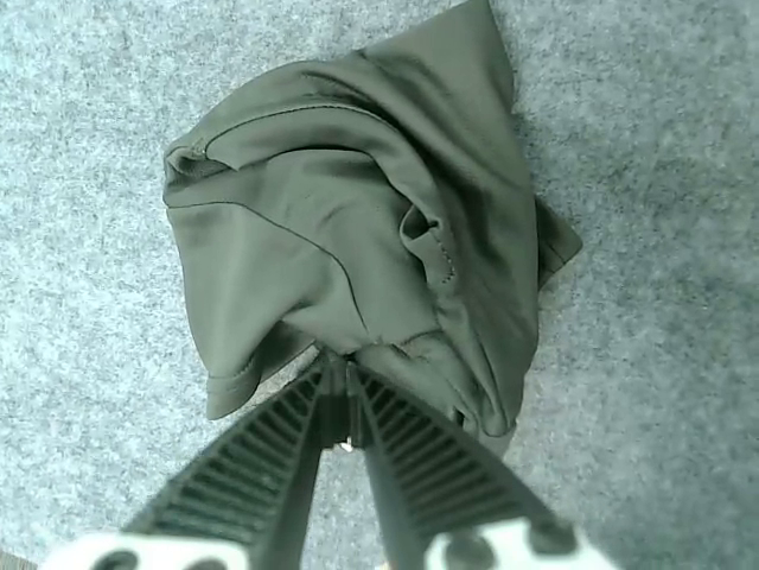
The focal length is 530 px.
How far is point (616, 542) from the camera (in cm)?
25.9
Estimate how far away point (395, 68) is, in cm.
21.9
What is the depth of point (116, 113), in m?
0.256
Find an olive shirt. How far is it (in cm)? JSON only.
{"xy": [357, 214], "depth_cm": 20.4}
